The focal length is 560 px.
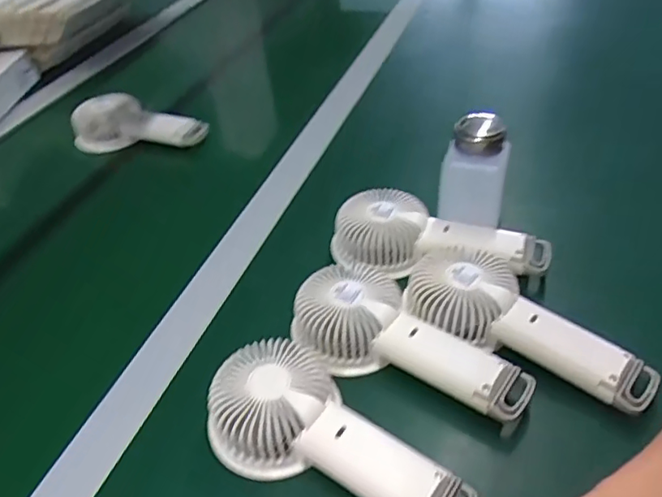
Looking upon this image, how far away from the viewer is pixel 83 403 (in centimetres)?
76.2

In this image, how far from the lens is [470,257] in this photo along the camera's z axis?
1.469 ft

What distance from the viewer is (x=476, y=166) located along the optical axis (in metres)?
0.456

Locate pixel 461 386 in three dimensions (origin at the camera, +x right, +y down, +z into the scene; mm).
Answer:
(86, 91, 369)

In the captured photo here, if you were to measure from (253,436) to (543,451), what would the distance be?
0.609ft

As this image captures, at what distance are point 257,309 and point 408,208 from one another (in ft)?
1.820

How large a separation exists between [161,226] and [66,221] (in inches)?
4.98

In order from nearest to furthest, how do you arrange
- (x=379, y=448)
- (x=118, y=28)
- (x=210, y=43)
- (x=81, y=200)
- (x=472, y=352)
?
(x=379, y=448), (x=472, y=352), (x=81, y=200), (x=118, y=28), (x=210, y=43)

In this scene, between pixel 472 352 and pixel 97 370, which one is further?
pixel 97 370

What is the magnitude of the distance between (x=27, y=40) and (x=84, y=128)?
24.1 centimetres

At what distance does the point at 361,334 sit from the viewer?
15.80 inches

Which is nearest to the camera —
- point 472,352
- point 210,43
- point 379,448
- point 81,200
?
point 379,448

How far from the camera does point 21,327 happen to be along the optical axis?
2.430 ft

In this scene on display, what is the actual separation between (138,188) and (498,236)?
0.464 meters

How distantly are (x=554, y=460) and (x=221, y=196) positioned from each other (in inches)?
19.46

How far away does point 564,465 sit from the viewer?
353mm

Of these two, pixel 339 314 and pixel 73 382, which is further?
pixel 73 382

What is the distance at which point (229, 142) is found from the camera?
1583mm

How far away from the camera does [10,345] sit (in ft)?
2.415

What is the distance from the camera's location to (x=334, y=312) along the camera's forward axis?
1.333ft

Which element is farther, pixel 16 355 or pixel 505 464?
pixel 16 355

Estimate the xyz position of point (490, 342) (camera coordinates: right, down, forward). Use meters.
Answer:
(0.116, 0.068, 0.408)

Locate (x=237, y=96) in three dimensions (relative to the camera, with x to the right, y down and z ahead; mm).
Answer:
(-251, -408, 1501)
